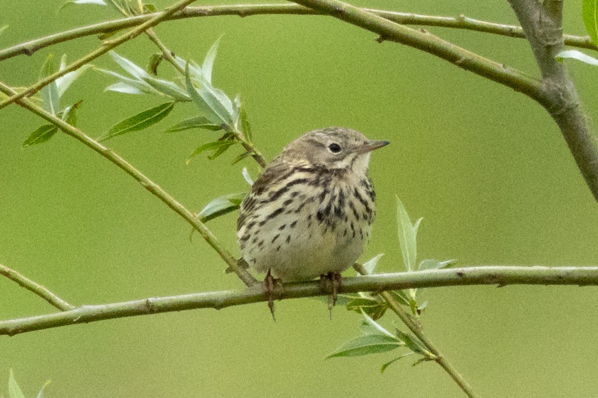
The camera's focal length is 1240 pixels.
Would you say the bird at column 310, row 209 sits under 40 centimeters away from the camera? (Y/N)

N

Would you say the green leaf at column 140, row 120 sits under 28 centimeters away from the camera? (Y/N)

N

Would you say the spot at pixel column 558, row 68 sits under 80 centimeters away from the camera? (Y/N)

Y

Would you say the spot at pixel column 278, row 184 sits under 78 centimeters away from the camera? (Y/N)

Y

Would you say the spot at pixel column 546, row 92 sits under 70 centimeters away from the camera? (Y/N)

Y

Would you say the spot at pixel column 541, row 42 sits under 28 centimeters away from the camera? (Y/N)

N

